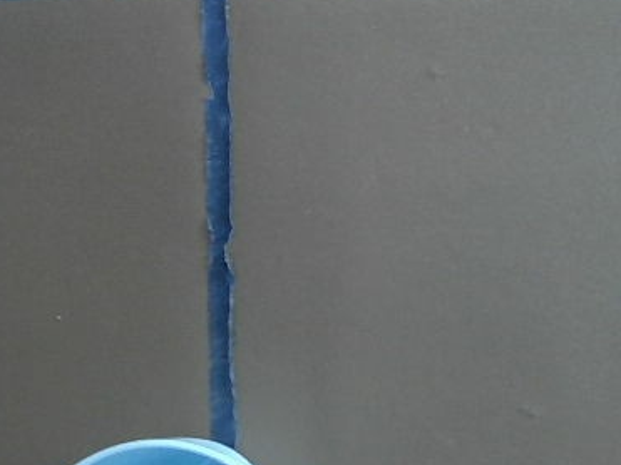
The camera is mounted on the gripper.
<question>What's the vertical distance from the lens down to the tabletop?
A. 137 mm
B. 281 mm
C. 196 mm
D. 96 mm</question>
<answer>B</answer>
